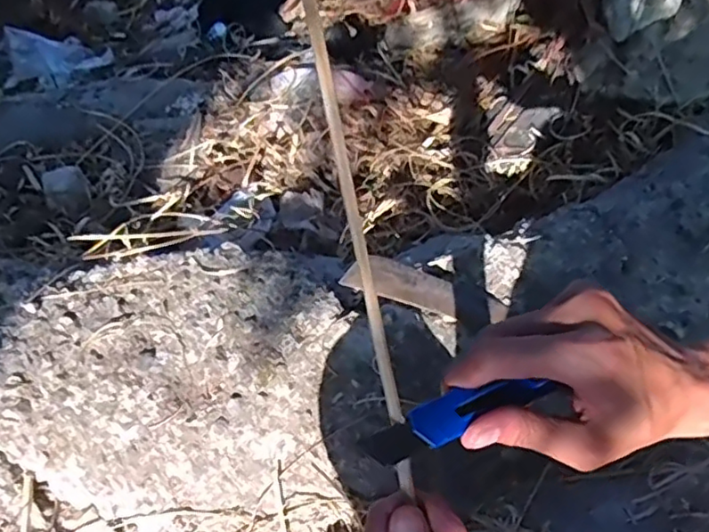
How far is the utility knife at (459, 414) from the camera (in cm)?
30.3
